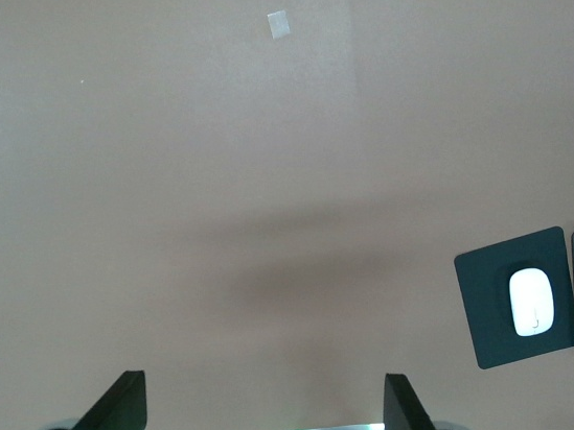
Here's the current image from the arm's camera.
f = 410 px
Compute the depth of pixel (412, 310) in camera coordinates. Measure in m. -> 0.619 m
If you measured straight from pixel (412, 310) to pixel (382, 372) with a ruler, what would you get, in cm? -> 11.8 cm
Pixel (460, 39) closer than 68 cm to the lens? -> Yes
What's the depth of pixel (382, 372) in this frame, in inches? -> 25.4 in
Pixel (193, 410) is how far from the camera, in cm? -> 67.8 cm
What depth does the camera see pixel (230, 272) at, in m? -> 0.617 m
